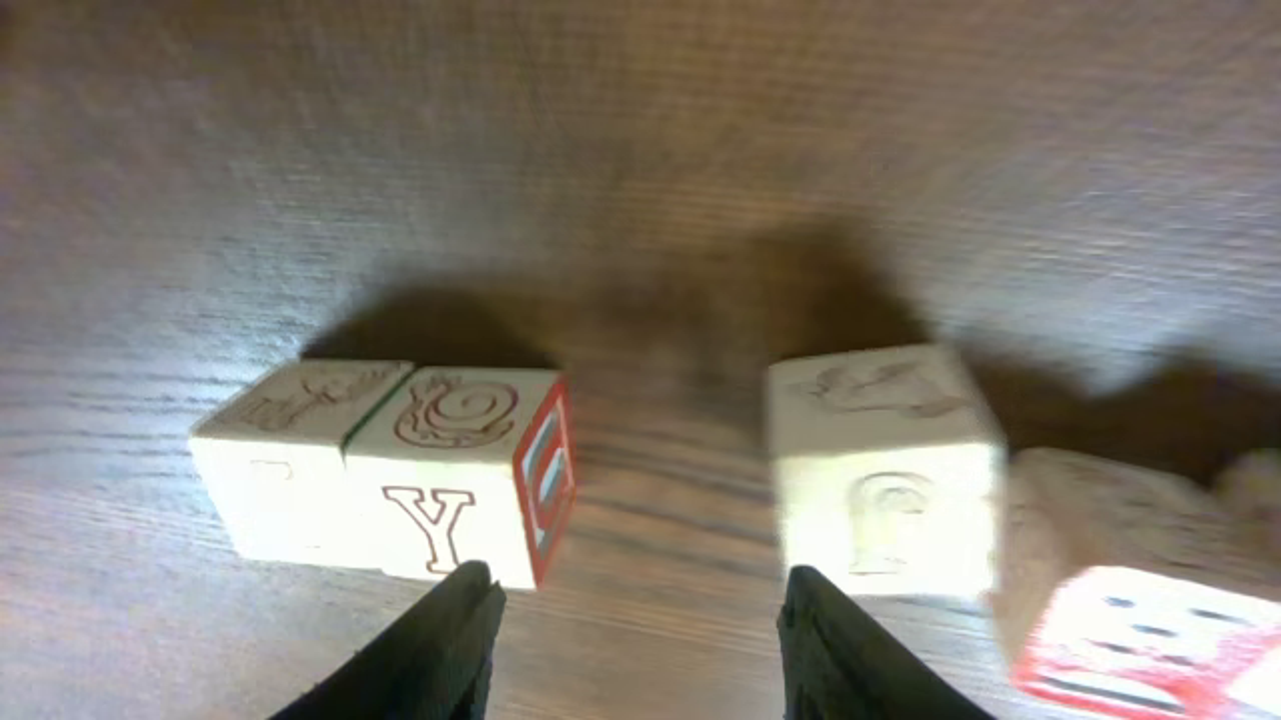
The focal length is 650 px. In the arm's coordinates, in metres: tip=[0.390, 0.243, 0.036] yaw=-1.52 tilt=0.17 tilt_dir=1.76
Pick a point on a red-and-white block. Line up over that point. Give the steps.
Red-and-white block: at (1135, 611)
Spot straight below the gripper: (670, 441)
Error right in the image ~ 0.074 m
Error up in the image ~ -0.003 m
Image right, in the arm's axes = (cos(yaw), sin(yaw)) = (cos(-1.52), sin(-1.52)) = (0.051, -0.999)
Image up, in the arm's axes = (-sin(yaw), cos(yaw)) = (0.999, 0.051)
Move = error right * image right + error up * image up = 0.074 * (0.051, -0.999) + (-0.003) * (0.999, 0.051) = (0.001, -0.074) m
Target = tip + move = (0.390, 0.243) + (0.001, -0.074) = (0.391, 0.169) m
Distance to move = sqrt(0.001**2 + (-0.074)**2) = 0.074 m
Lined up before moving (within 0.02 m)? 0.074 >= 0.02, so no
